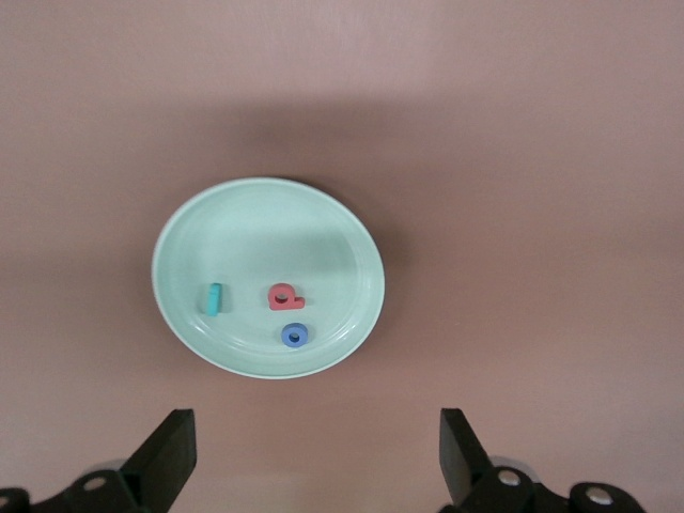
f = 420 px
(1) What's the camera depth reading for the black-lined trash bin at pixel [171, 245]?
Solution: I'd need a view that shows the black-lined trash bin, and this one doesn't.
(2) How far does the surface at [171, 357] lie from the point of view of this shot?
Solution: 42 cm, roughly.
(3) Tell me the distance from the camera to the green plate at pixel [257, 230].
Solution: About 36 cm.
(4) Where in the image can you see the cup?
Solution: The camera can't see the cup from here.
